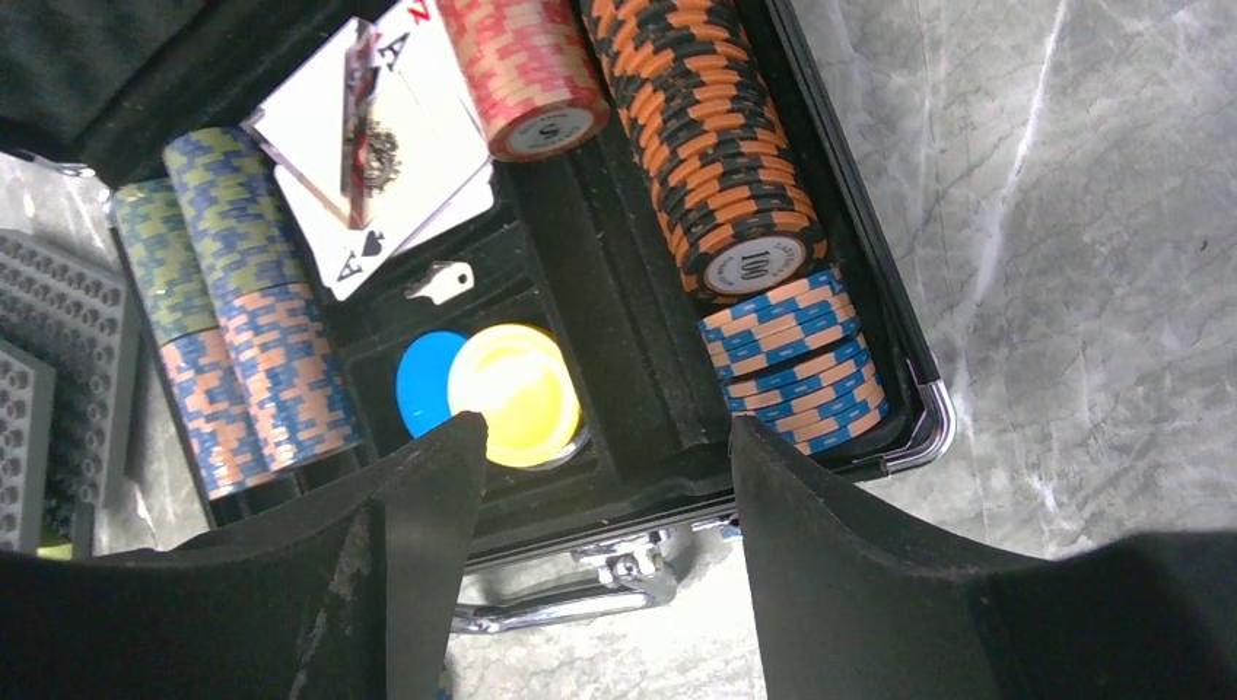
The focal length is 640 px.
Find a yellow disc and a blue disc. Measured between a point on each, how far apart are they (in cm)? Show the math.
Yellow disc: at (508, 382), depth ≈ 21.8 cm
Blue disc: at (431, 353), depth ≈ 24.2 cm
Gap across the image ≈ 3.6 cm
Depth gap = 24.2 - 21.8 = 2.4 cm
Distance = √(gap across the image² + depth gap²) = √(3.6² + 2.4²) = 4.3 cm
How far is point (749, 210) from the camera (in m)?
0.155
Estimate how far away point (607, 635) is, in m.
0.240
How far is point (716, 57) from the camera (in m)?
0.159
